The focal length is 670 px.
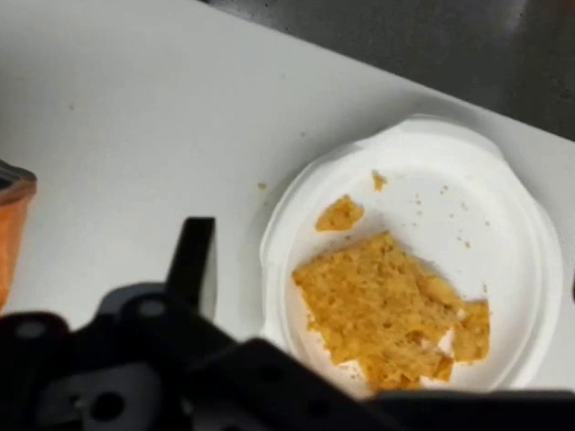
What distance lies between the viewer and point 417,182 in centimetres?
31.5

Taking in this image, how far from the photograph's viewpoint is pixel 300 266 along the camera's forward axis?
0.987 feet

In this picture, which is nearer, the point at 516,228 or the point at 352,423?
the point at 352,423

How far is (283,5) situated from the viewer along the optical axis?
1143mm

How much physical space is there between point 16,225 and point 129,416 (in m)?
0.13

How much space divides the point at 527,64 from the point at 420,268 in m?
1.09

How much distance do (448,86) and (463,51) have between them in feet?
0.24

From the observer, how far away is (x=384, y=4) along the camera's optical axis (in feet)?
3.93

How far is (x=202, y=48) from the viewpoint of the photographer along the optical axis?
0.28m

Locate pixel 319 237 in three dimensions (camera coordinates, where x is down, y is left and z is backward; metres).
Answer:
(0.010, -0.014, -0.304)

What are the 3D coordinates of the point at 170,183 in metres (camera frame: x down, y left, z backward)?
(-0.014, 0.050, -0.282)

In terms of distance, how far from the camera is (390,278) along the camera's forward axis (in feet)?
0.98

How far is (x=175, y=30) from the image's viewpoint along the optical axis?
27.9 cm

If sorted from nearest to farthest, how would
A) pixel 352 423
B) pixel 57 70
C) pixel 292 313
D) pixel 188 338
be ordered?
pixel 352 423 < pixel 188 338 < pixel 57 70 < pixel 292 313

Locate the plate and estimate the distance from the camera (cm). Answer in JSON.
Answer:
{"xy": [497, 230], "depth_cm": 33.1}

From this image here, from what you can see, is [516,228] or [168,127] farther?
[516,228]

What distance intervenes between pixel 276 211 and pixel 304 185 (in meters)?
0.02

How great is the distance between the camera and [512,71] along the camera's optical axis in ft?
4.19
